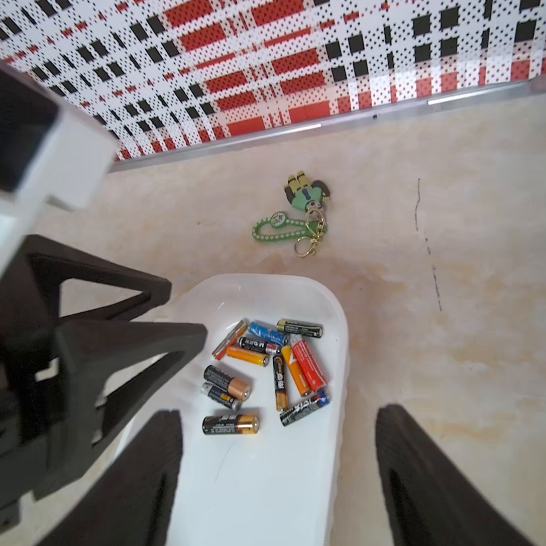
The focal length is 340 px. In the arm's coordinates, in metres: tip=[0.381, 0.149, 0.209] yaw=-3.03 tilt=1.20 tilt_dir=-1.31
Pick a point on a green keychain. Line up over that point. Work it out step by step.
Green keychain: at (309, 195)
Spot straight below the gripper: (376, 506)
Error right in the image ~ -0.022 m
Error up in the image ~ 0.274 m
Image right, in the arm's axes = (cos(yaw), sin(yaw)) = (cos(-3.03), sin(-3.03)) = (-0.994, -0.111)
Image up, in the arm's axes = (-sin(yaw), cos(yaw)) = (0.111, -0.994)
Move = error right * image right + error up * image up = -0.022 * (-0.994, -0.111) + 0.274 * (0.111, -0.994) = (0.052, -0.270) m
Goal = tip + move = (0.381, 0.149) + (0.052, -0.270) = (0.433, -0.121) m
Length of the move = sqrt(0.052**2 + (-0.270)**2) = 0.275 m
Lined up before moving (within 0.02 m)? 0.275 >= 0.02, so no
